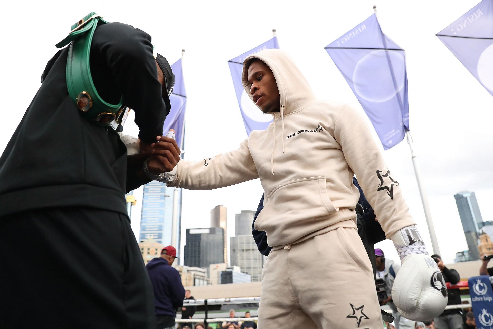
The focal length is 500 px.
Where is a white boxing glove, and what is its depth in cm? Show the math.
Position in the image: (417, 279)
Edge pixels: (406, 228), (425, 319)
Span in the image = sqrt((425 - 406)^2 + (319 - 228)^2) = 93 px
Real span: about 30.7 cm
Distance from the camera = focal length * real span / span in the image = 500 * 30.7 / 93 = 165.1 cm
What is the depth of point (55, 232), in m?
1.28
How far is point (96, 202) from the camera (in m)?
1.32
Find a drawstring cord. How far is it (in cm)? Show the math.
Position in the image: (274, 137)
Edge pixels: (272, 174), (283, 105)
Span in the image = sqrt((283 - 272)^2 + (174 - 105)^2) = 70 px
Real span: about 28.5 cm
Distance from the camera = focal length * real span / span in the image = 500 * 28.5 / 70 = 203.6 cm
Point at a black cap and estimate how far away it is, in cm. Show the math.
Position in the image: (166, 79)
Edge pixels: (162, 55), (168, 113)
Span in the image = sqrt((168 - 162)^2 + (113 - 55)^2) = 58 px
Real span: about 20.9 cm
Distance from the camera = focal length * real span / span in the image = 500 * 20.9 / 58 = 180.2 cm
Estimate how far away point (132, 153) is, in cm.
171.7
